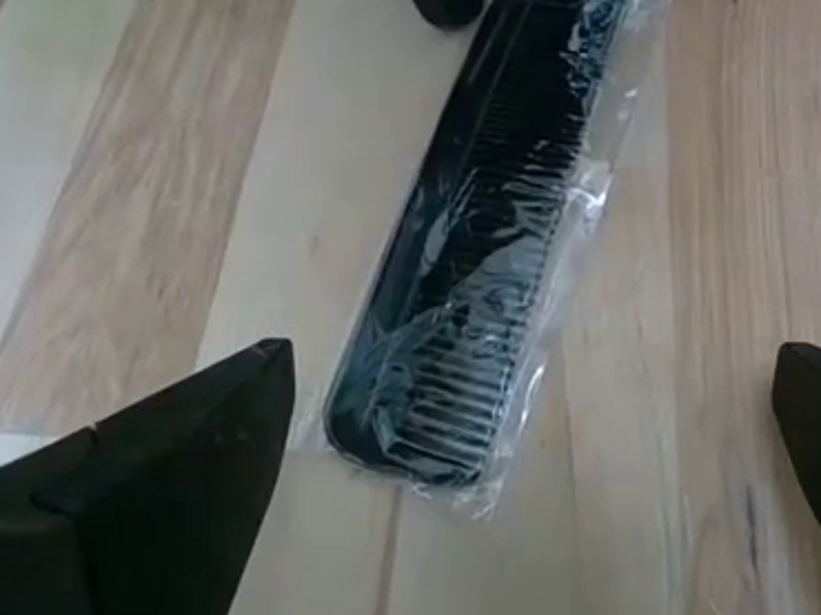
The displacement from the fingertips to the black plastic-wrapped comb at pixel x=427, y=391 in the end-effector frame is 2 centimeters to the left, 1 centimeter down and 1 centimeter forward.
